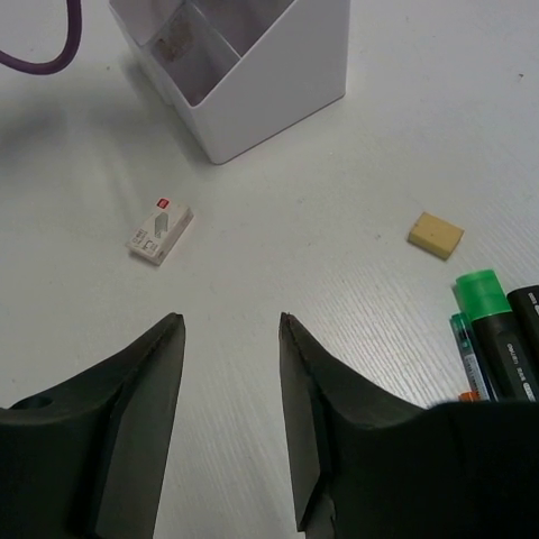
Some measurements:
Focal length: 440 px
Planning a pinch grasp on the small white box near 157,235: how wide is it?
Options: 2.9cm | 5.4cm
2.9cm
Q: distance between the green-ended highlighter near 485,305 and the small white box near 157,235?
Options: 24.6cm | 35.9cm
24.6cm
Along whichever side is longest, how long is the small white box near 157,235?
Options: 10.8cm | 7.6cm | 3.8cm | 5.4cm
5.4cm
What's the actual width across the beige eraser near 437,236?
3.2cm
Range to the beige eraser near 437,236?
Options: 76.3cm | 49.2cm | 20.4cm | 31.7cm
31.7cm
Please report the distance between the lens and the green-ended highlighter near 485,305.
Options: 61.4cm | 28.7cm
28.7cm
